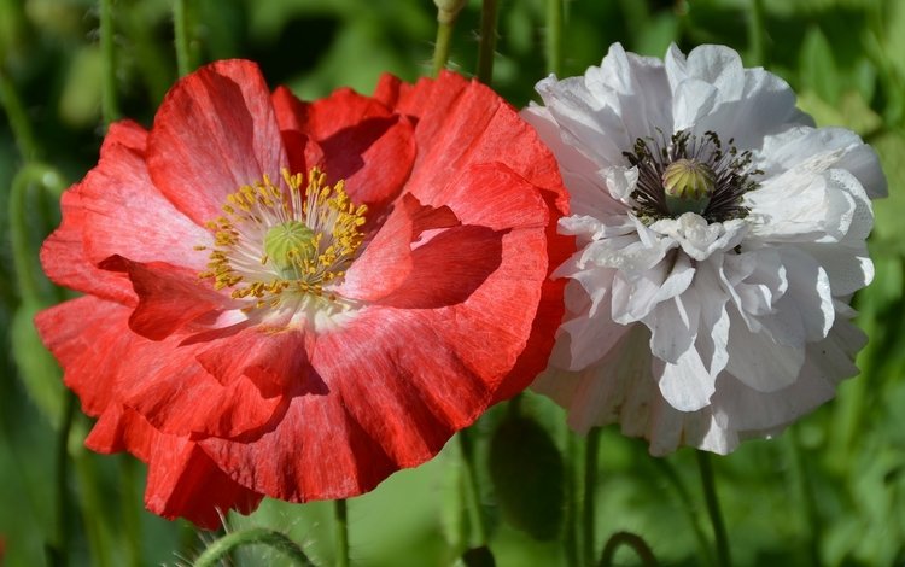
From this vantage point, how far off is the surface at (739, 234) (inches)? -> 11.5
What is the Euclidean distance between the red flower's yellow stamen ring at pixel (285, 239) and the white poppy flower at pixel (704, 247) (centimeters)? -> 6.5
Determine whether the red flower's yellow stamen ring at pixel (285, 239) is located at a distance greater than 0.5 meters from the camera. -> no
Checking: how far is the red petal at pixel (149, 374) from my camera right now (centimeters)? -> 29.7
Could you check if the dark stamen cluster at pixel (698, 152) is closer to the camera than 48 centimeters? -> yes
